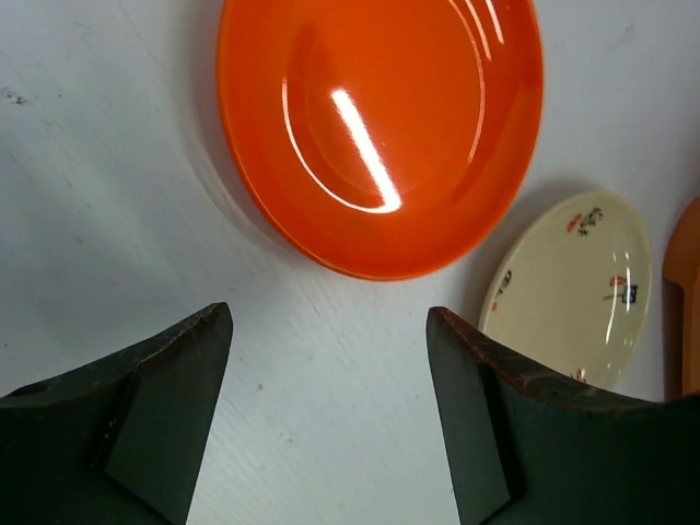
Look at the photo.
[INFO] the plate at (380, 119) horizontal offset from tool tip: 0.8in right
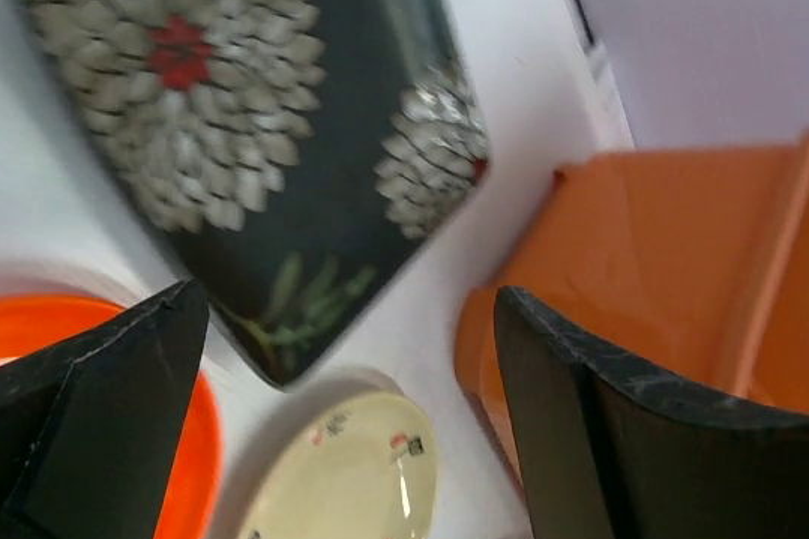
[INFO] the plate at (341, 511) horizontal offset from tool tip: 0.4in left
